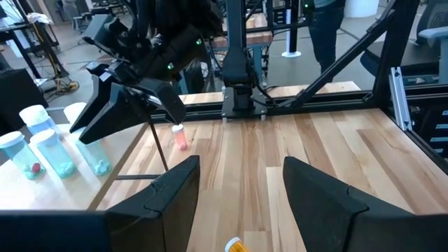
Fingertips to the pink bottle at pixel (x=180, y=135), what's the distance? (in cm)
44.6 cm.
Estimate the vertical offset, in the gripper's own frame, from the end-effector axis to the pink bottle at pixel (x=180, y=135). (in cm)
14.6 cm down.
